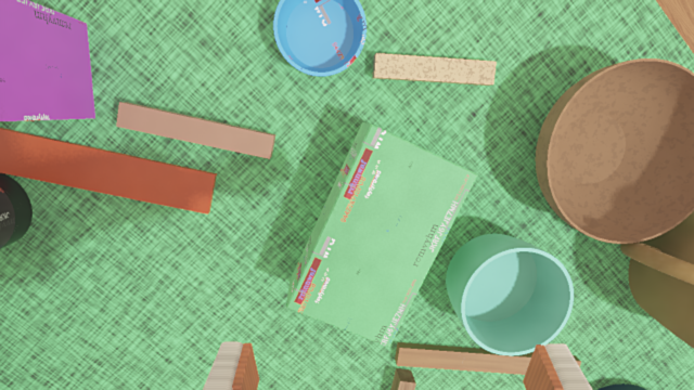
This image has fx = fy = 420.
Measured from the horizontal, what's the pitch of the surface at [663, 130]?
41°

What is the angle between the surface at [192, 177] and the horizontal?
1°

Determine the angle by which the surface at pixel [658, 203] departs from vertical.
27°

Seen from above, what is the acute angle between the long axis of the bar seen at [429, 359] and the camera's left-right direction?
7°

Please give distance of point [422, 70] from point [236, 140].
11 cm

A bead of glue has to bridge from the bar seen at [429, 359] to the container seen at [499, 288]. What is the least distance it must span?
2 cm

